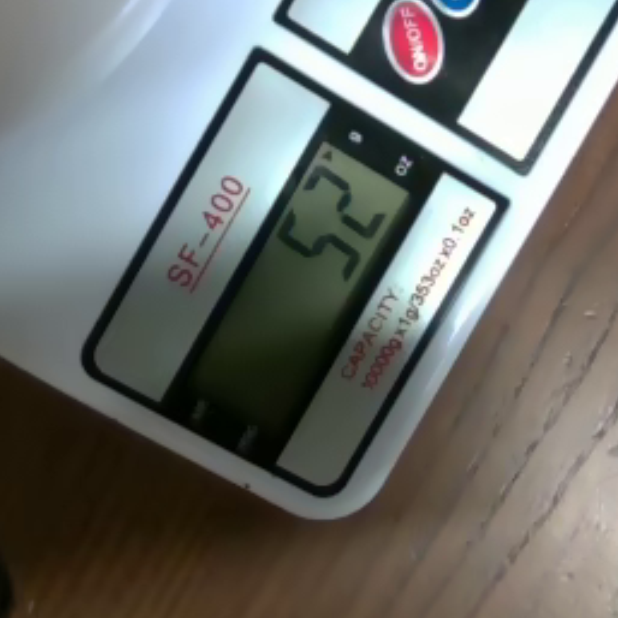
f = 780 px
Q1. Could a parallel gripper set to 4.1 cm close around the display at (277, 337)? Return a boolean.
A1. True

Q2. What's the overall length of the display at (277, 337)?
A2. Estimated 5.3 cm.

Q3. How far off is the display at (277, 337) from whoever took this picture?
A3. I'd say 14.8 cm.

